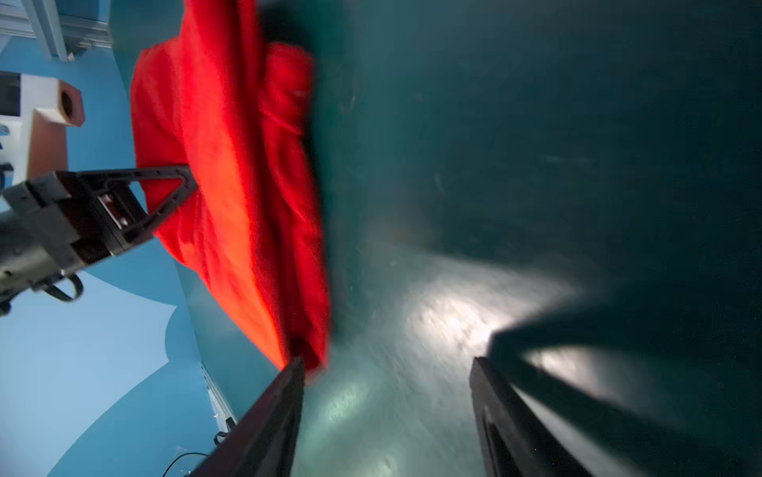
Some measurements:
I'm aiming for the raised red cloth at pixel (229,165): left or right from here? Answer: Left, judging by the image.
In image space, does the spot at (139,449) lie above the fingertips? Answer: No.
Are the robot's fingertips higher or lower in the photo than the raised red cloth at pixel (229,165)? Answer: In the photo, the robot's fingertips appear lower than the raised red cloth at pixel (229,165).
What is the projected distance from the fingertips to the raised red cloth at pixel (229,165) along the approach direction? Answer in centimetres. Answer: Approximately 6.5 cm.
